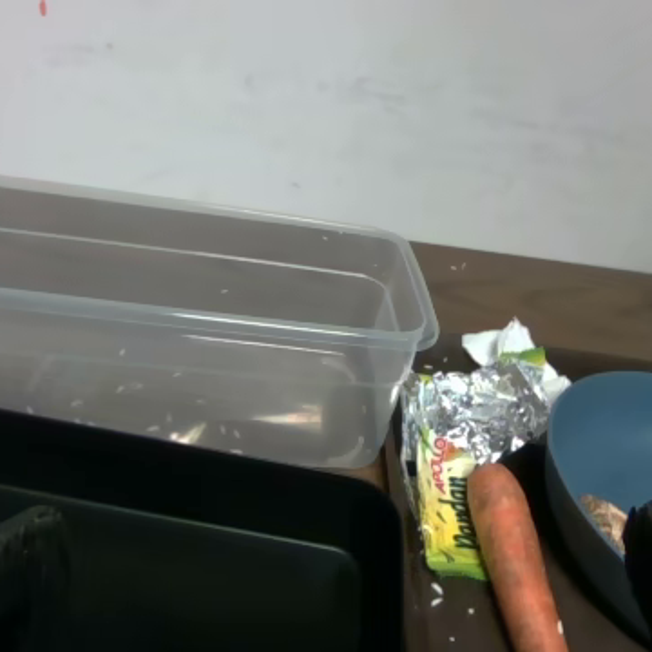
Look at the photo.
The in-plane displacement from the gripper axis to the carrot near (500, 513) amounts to 8 centimeters to the right and 14 centimeters down.
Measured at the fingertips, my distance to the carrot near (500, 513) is 22 centimeters.
